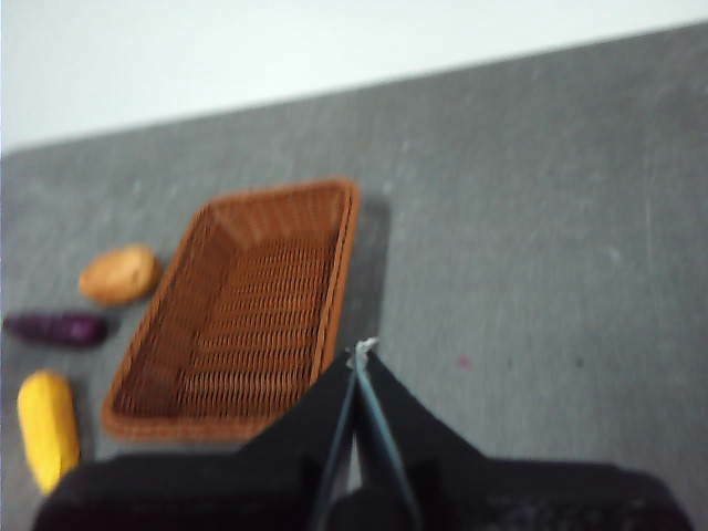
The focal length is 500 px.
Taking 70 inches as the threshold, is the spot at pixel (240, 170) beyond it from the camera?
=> no
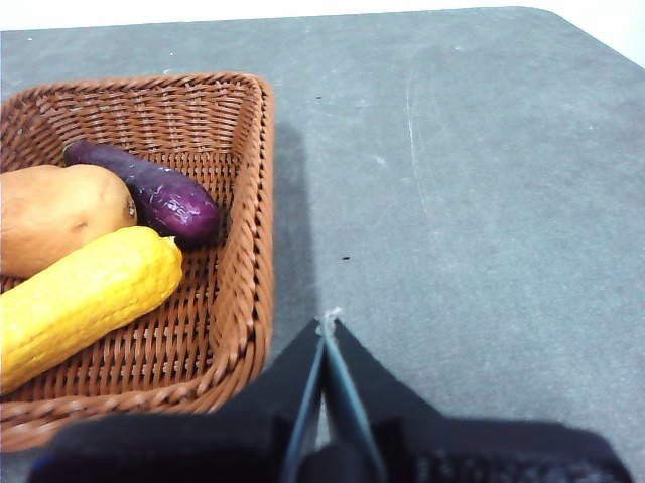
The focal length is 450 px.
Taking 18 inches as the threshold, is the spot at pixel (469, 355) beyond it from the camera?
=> no
